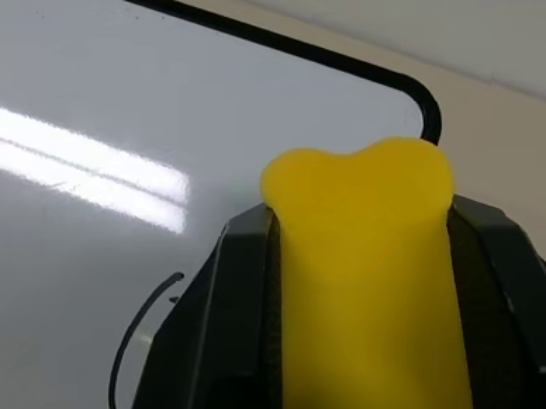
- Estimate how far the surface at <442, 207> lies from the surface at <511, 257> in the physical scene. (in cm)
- 2.0 cm
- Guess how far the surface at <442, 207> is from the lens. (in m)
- 0.094 m
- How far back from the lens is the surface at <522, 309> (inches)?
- 2.6 in
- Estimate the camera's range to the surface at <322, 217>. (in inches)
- 3.7 in
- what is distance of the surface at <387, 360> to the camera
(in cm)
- 8.5 cm
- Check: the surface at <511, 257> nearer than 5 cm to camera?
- No
